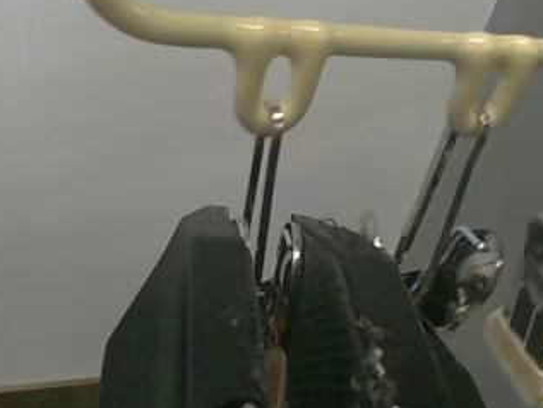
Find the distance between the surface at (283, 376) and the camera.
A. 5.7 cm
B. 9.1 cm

B. 9.1 cm

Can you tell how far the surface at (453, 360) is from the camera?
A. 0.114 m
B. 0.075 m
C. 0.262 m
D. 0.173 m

B. 0.075 m

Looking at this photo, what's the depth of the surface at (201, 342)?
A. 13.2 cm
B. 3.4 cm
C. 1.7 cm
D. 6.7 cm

D. 6.7 cm

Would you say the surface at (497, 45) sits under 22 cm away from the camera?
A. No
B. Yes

B. Yes

